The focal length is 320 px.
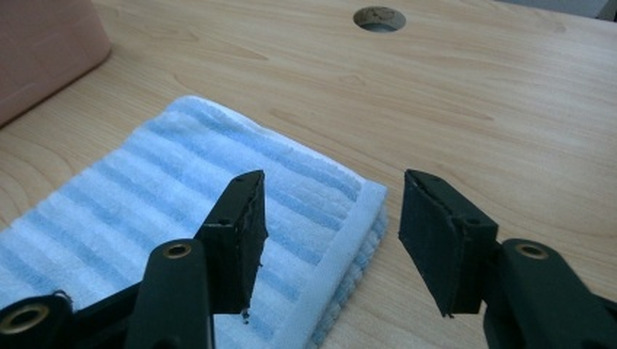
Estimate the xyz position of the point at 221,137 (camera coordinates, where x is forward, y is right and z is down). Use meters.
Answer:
(0.180, -0.049, -0.021)

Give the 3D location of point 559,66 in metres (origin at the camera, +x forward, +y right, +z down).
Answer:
(0.249, 0.200, -0.086)

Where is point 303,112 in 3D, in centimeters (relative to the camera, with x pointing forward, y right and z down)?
(22.0, -0.3, -4.3)

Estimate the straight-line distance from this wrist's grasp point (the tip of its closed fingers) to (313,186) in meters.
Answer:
0.047

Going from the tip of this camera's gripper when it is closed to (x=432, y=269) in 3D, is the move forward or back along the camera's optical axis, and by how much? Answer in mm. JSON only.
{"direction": "back", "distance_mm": 30}

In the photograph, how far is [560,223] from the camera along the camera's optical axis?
0.166m

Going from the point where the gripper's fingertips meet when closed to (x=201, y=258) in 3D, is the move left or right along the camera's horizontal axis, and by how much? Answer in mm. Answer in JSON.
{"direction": "left", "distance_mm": 31}

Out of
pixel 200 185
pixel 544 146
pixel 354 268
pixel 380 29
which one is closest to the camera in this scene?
pixel 354 268

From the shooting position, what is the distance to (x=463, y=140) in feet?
0.664

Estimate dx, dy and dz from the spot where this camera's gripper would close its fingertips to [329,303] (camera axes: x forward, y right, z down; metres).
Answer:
(0.018, 0.000, 0.047)

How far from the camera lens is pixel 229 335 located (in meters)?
0.125

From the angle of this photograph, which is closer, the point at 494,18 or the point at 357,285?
the point at 357,285

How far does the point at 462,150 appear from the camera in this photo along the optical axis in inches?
7.77

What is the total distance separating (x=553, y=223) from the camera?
0.546 ft

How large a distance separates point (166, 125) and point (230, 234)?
137 mm

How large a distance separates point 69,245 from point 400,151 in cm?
18.2

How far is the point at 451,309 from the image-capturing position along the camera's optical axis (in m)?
0.075

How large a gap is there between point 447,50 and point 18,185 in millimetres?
319

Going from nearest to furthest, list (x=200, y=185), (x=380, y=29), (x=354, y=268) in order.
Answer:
(x=354, y=268) → (x=200, y=185) → (x=380, y=29)

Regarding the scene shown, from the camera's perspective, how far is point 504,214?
0.170 meters

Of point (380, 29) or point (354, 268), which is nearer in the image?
point (354, 268)

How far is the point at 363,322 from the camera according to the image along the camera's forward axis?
0.139 m

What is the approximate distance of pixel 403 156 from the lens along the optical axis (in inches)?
7.68

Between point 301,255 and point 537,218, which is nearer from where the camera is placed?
point 301,255

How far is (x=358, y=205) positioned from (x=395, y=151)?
0.062 m

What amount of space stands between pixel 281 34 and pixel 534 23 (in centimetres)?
23.2

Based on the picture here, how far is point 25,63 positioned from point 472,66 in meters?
0.322
